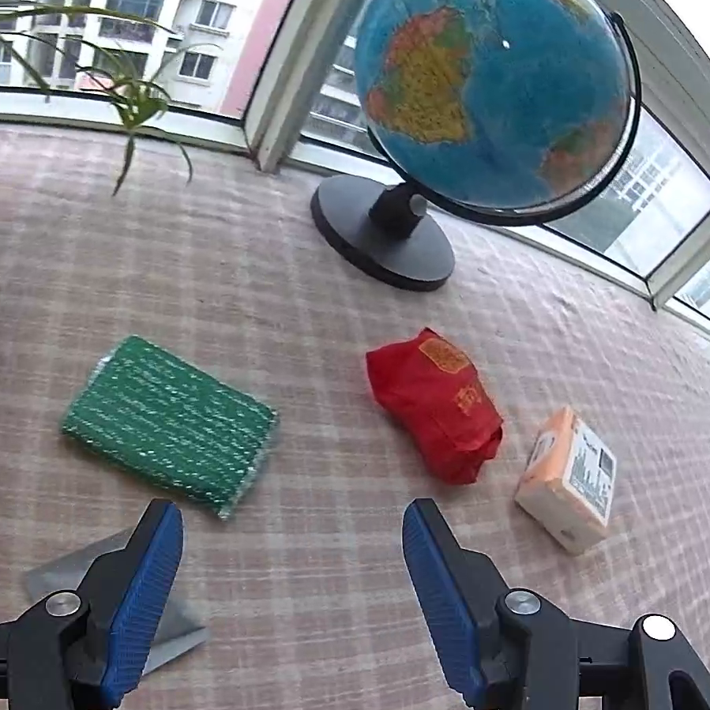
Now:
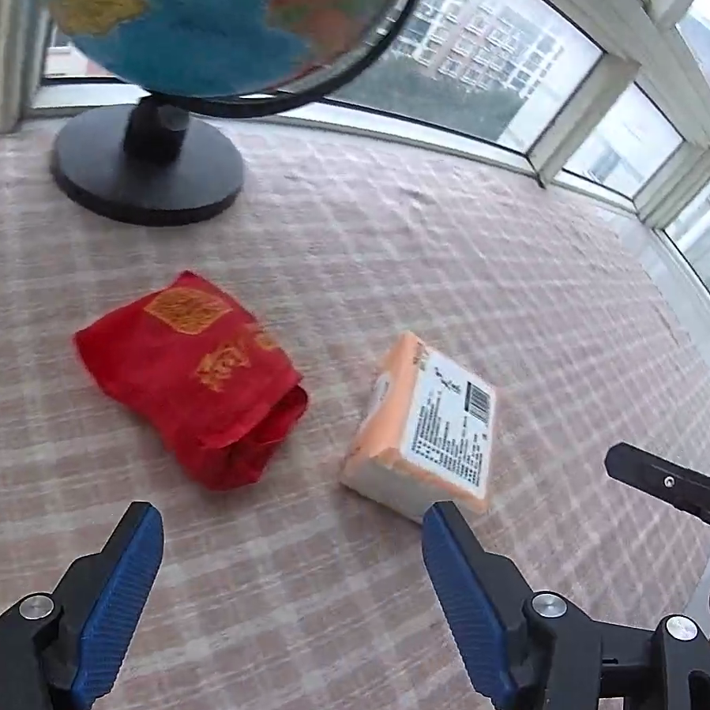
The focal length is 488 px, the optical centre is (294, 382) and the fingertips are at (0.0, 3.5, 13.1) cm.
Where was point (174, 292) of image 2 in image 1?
[433, 341]
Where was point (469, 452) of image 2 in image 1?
[600, 494]
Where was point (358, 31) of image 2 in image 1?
[577, 185]
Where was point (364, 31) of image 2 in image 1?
[580, 186]
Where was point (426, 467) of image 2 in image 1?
[576, 496]
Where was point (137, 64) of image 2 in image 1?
[432, 168]
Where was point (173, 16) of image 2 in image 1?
[481, 150]
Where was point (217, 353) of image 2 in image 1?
[466, 389]
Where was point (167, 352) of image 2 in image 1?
[431, 381]
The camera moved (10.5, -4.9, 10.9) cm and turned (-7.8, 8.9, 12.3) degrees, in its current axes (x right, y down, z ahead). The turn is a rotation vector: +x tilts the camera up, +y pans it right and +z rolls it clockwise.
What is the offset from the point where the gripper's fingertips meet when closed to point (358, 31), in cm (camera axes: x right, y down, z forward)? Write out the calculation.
Match in image 1: (577, 185)
Lens distortion: too large to triangulate
Estimated depth ≈ 22.4 cm
Right of the camera ≈ 3.7 cm
Down from the camera ≈ -20.1 cm
From the fingertips = (right, down, depth) - fingertips = (3.7, -20.1, 22.4) - (0.0, 3.5, 13.1) = (3.7, -23.6, 9.3) cm
Between the fingers? no
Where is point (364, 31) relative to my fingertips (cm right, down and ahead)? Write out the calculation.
Match in image 1: (580, 186)
Lens distortion: too large to triangulate
Estimated depth ≈ 22.7 cm
Right of the camera ≈ 4.0 cm
Down from the camera ≈ -20.3 cm
From the fingertips = (right, down, depth) - fingertips = (4.0, -20.3, 22.7) - (0.0, 3.5, 13.1) = (4.0, -23.8, 9.6) cm
Between the fingers? no
